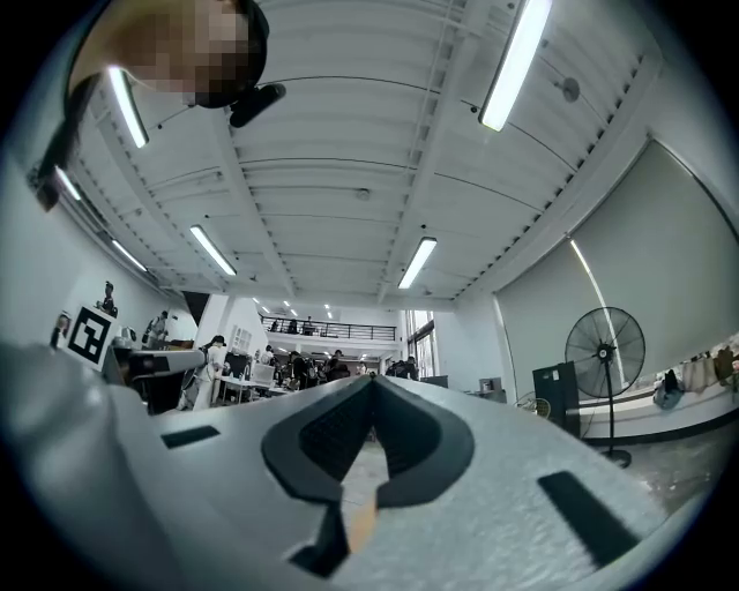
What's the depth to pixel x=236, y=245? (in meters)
2.41 meters

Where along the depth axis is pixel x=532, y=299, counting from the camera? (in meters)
2.15 meters

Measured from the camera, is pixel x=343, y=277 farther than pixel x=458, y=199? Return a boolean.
true

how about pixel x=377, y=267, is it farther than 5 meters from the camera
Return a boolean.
false

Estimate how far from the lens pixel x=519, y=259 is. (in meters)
2.26 meters

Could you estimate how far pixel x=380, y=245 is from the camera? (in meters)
2.47 meters

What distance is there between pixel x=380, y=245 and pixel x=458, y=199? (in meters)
1.21 meters

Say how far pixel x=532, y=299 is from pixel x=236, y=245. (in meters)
4.88 meters

